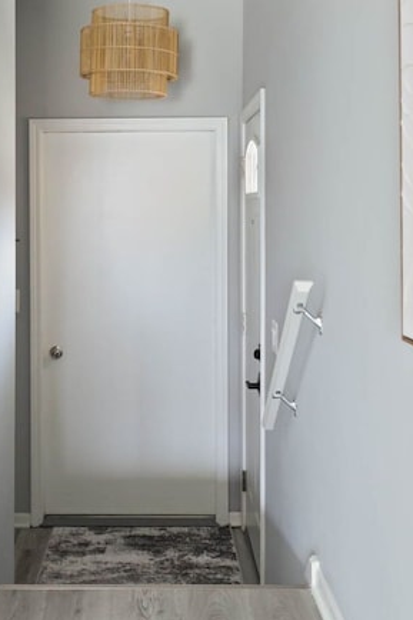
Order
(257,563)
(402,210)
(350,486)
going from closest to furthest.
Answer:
(402,210), (350,486), (257,563)

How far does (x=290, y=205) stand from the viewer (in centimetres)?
267

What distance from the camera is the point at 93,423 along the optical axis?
430 centimetres

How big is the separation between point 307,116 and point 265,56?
1051 mm

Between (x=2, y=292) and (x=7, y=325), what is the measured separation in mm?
183

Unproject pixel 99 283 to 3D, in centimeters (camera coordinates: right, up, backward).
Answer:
(-53, 13, -422)

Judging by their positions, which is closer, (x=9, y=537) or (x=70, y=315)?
(x=9, y=537)

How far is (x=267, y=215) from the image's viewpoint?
10.6 feet

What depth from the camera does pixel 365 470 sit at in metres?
1.73

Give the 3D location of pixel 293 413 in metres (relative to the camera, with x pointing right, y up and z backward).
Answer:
(0.26, -0.30, -2.67)

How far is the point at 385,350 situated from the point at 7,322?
180 cm

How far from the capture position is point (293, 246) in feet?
8.62

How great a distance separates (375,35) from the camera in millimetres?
1547

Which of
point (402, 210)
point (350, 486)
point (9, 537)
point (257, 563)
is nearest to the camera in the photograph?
point (402, 210)

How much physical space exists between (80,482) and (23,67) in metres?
2.06

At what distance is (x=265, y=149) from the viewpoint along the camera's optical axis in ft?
10.8

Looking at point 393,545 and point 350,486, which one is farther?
point 350,486

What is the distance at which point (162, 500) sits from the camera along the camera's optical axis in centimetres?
434

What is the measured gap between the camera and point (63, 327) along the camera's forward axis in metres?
4.23

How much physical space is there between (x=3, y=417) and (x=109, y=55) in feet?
5.13

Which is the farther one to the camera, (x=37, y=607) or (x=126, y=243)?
(x=126, y=243)

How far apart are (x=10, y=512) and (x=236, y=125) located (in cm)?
209

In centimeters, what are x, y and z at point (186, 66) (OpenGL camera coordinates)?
(-10, 119, -411)
